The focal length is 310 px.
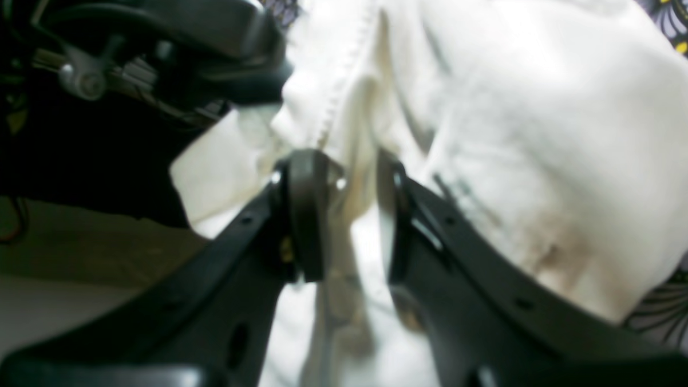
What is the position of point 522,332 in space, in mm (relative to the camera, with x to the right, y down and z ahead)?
(29, 23, 50)

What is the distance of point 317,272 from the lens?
0.098 meters

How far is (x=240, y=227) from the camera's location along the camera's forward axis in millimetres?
82

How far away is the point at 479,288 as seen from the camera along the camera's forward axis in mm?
60

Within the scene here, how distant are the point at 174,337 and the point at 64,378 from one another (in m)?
0.014

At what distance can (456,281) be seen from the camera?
0.068 m

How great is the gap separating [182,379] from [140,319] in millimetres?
20

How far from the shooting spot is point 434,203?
0.088 metres

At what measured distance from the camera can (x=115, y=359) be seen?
4.5cm

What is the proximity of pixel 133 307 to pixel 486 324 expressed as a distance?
64 millimetres

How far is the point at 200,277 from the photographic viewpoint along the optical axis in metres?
0.064

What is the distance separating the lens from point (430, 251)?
81 millimetres

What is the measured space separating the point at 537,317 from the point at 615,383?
0.049 ft

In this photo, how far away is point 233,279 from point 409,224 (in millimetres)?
50

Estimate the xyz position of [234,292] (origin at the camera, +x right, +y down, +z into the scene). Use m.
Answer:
(-0.024, 0.021, 0.068)

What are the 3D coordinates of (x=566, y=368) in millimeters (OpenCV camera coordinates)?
(27, 22, 38)

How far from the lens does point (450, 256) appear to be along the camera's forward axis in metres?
0.070
